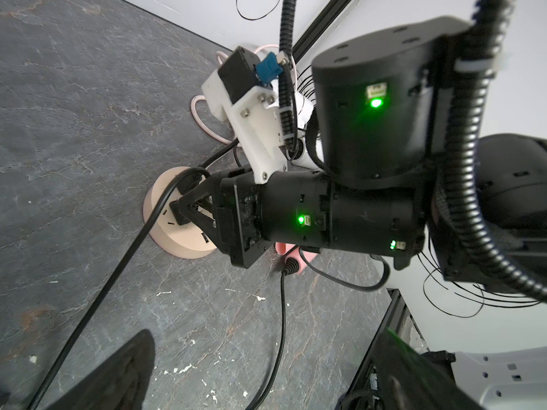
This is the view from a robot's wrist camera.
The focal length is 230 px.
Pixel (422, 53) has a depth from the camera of 91 millimeters.
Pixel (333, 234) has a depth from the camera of 155 millimeters.
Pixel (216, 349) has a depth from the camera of 255 millimeters.
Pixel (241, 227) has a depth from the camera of 162 millimeters.
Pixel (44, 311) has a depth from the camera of 177 millimeters.
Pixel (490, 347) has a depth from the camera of 553 millimeters.
